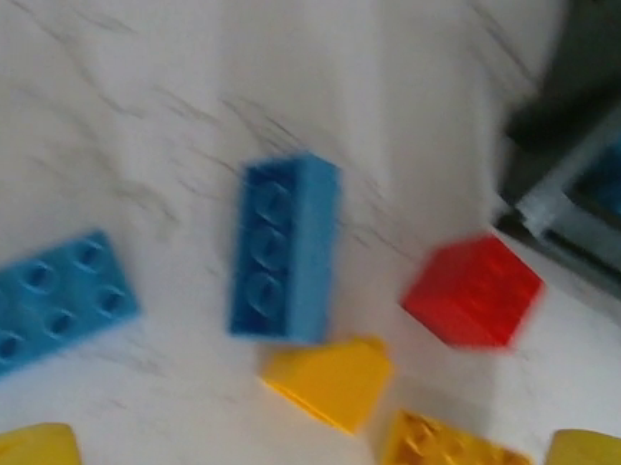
(1) To get the red brick at column 473, row 289 sliding toward the blue brick at column 284, row 246, which side of it do I hit, left or right, camera view?
Solution: Right.
(2) With the photo rotated by two full turns, is the red brick at column 473, row 289 to the right or left of the yellow slope?
Solution: Right.
(3) In standard image coordinates, is the x value of the flat blue plate at column 15, row 313 less than half the image width?
Solution: Yes.
(4) For the flat blue plate at column 15, row 313 to be kept by the crop, which half of the frame should be trimmed off, right or left?
Solution: Right.
